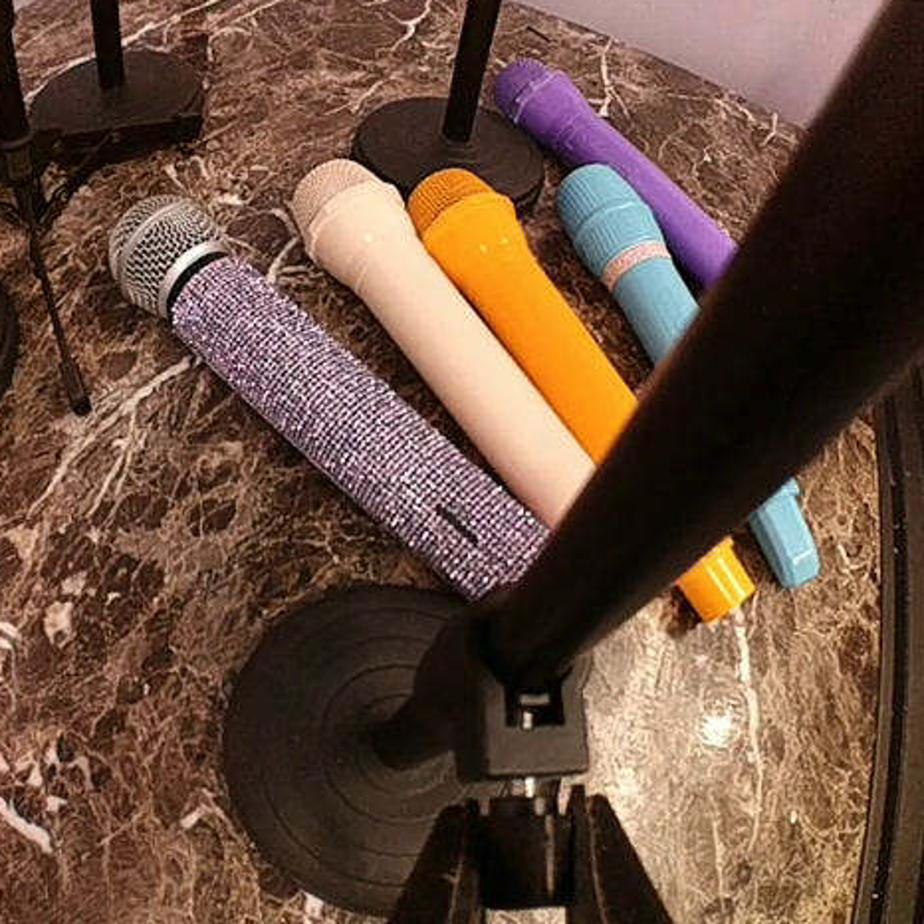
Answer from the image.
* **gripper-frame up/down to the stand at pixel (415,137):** 4 inches up
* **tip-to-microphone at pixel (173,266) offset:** 5 inches to the left; 2 inches up; 7 inches forward
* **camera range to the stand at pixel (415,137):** 13 inches
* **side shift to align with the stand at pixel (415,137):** 2 inches to the left
